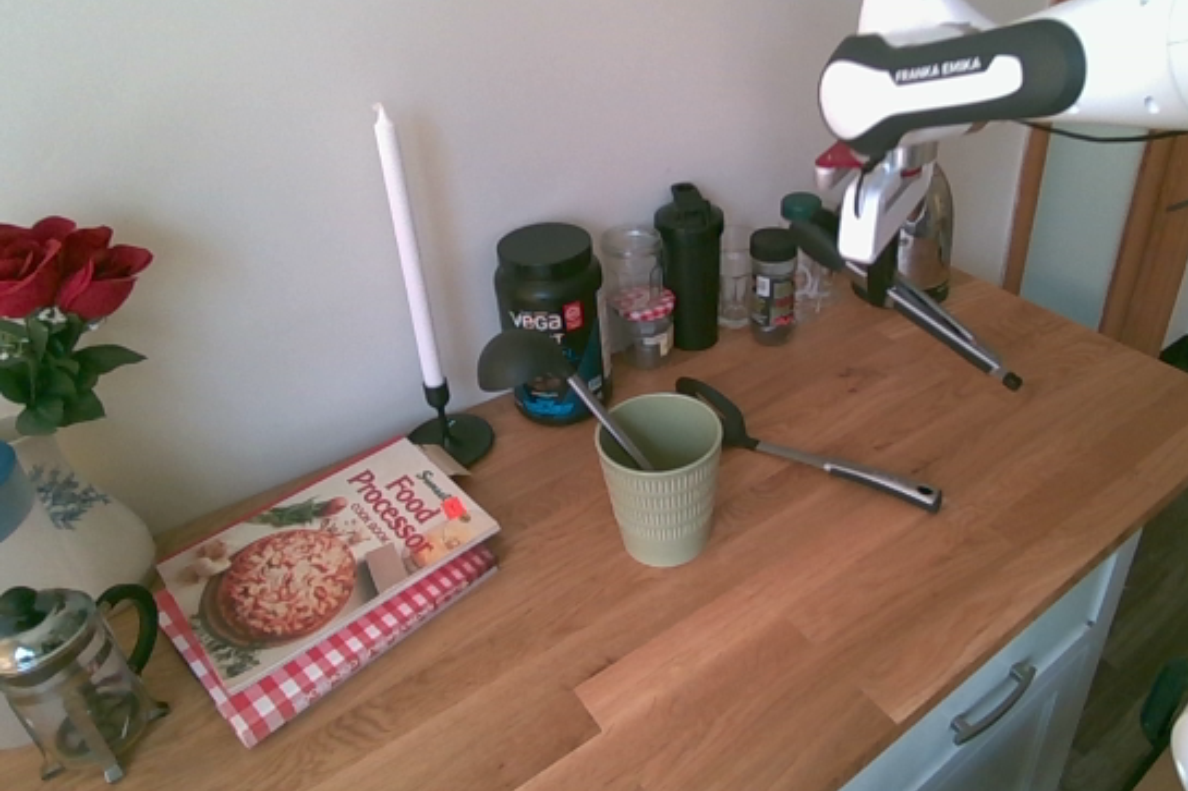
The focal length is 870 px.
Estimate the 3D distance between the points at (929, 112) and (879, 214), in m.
0.20
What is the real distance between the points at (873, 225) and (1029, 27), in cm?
28.8
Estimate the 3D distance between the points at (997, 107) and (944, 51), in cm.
5.8
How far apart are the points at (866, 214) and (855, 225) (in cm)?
1.6
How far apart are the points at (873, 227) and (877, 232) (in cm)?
1.7
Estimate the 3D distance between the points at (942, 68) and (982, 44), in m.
0.04
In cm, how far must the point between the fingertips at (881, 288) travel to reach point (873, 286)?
1.3
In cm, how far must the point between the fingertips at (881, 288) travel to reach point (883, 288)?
1.3
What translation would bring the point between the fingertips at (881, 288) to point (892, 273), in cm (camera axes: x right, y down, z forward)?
0.8, -1.6, -1.6
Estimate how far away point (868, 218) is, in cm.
80.7
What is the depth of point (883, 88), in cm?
66.0
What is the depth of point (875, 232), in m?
0.82
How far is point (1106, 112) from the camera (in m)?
0.54
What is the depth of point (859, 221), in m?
0.81
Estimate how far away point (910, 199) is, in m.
0.89
